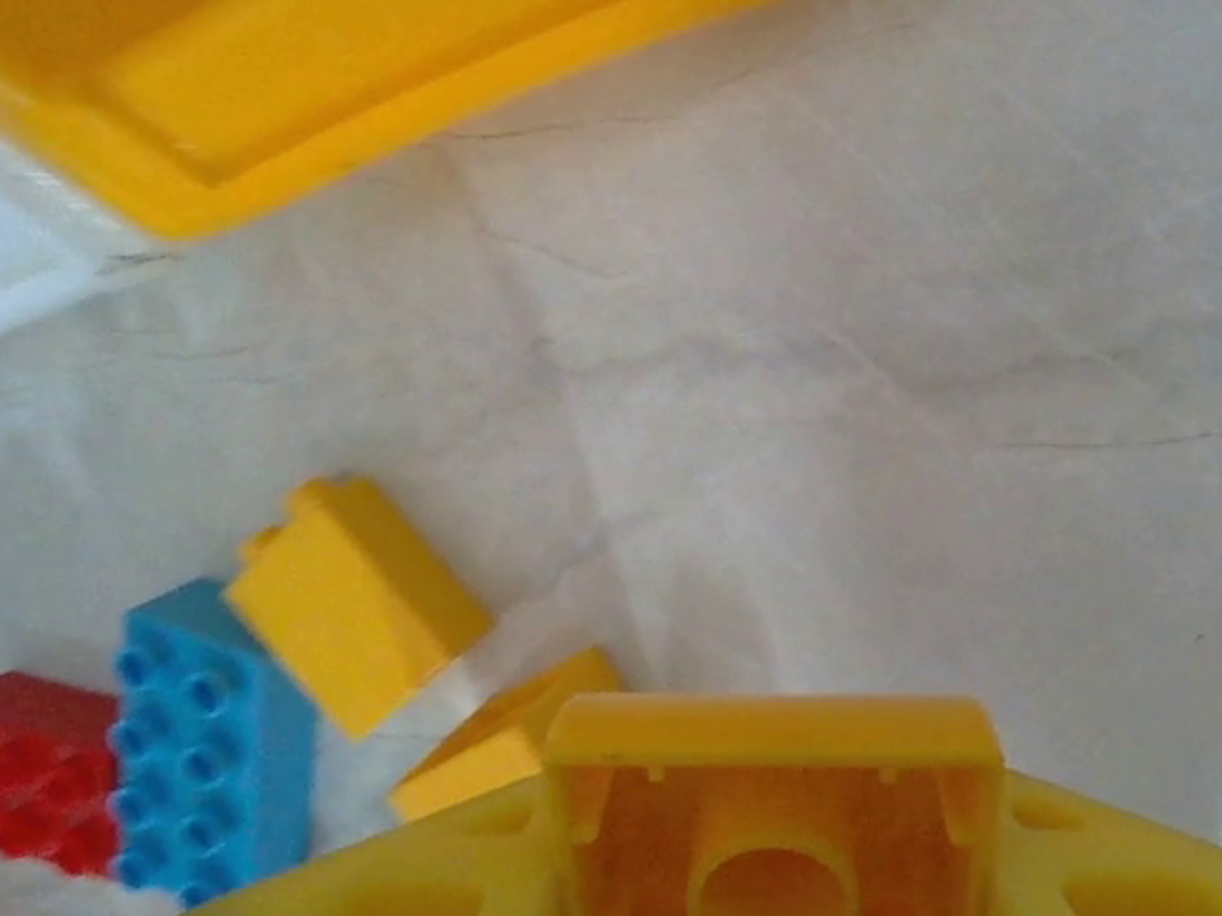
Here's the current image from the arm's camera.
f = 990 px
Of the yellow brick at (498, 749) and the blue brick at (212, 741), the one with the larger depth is the blue brick.
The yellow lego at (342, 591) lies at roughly 17.8 centimetres from the camera.
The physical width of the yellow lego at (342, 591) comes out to 3.5 centimetres.
